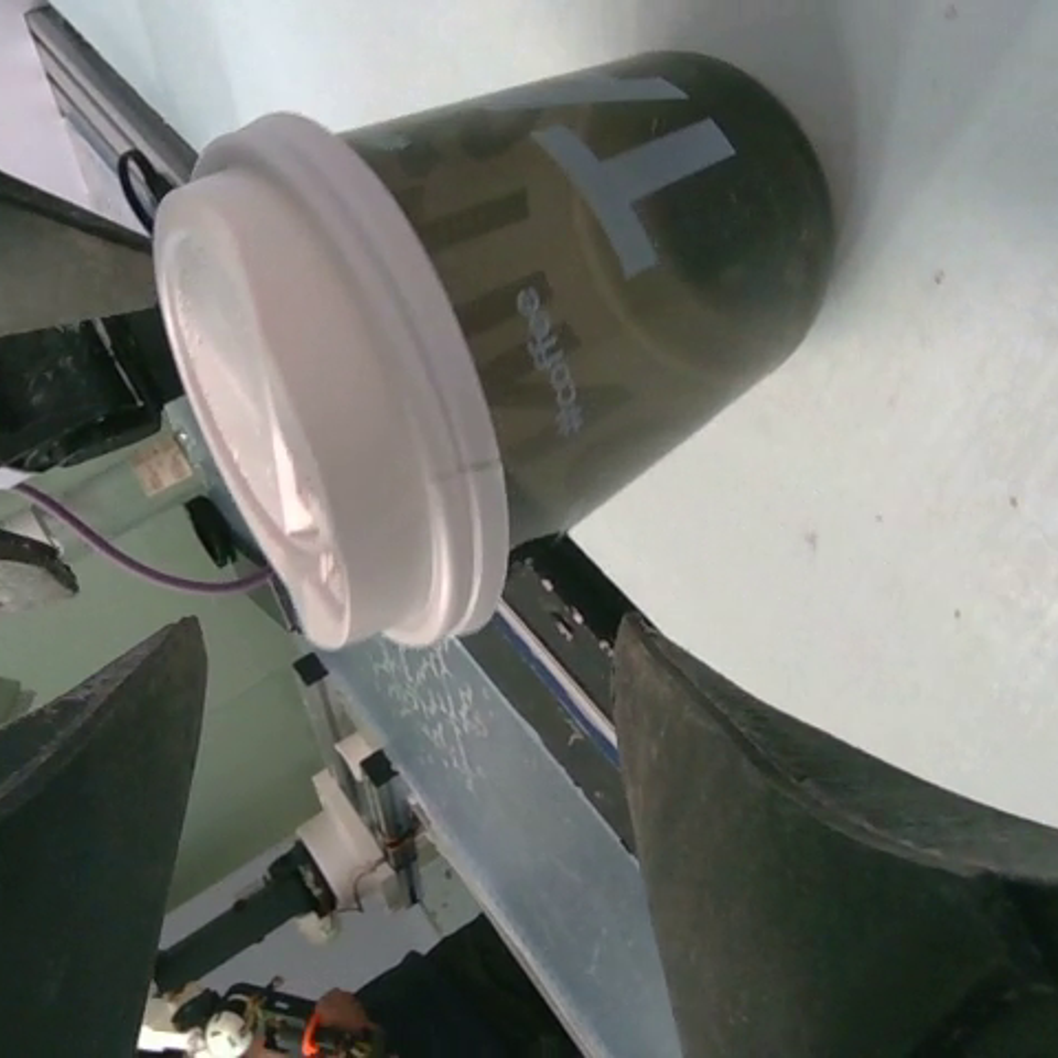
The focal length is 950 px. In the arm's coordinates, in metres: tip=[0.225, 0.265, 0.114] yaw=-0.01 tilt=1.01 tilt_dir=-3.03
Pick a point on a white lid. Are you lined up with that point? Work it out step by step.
White lid: pixel (314, 325)
Spot straight below the gripper: (418, 629)
Error right in the picture: about -0.024 m
Error up in the picture: about 0.046 m
Picture right, in the arm's axes = (cos(yaw), sin(yaw)) = (cos(-0.01), sin(-0.01)) = (1.000, -0.010)
Picture up, in the arm's axes = (-sin(yaw), cos(yaw)) = (0.010, 1.000)
Move = error right * picture right + error up * picture up = -0.024 * (1.000, -0.010) + 0.046 * (0.010, 1.000) = (-0.024, 0.046) m
Goal = tip + move = (0.225, 0.265) + (-0.024, 0.046) = (0.201, 0.311) m
Length of the move = sqrt((-0.024)^2 + 0.046^2) = 0.052 m
Lined up (within 0.02 m)? 0.052 >= 0.02, so no
